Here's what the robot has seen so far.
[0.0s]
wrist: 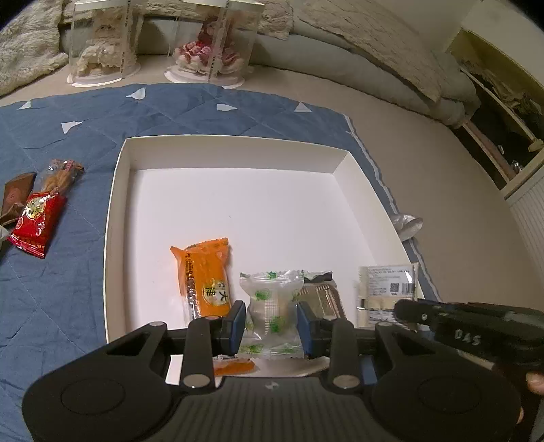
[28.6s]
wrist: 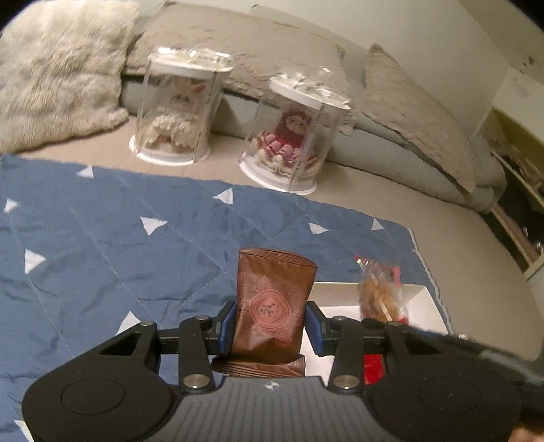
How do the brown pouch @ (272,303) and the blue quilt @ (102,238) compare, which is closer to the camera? The brown pouch
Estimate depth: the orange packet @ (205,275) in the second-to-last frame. ~215 mm
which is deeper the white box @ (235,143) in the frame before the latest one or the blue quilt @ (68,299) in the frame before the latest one The white box
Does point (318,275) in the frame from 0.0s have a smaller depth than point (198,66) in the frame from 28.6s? Yes
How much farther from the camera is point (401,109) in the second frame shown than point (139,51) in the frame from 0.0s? 242 mm
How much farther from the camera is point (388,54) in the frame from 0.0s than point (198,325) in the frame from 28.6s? 566 mm
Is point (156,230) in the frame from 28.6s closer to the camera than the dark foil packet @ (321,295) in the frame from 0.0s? No
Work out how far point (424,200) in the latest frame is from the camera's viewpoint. ~856 mm
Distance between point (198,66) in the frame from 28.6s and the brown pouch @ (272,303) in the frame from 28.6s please ~451 mm
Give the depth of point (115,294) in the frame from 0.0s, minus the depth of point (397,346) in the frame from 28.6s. 112 mm
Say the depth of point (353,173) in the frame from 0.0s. ~361 mm
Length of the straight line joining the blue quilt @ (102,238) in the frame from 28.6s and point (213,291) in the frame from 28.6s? ~173 mm
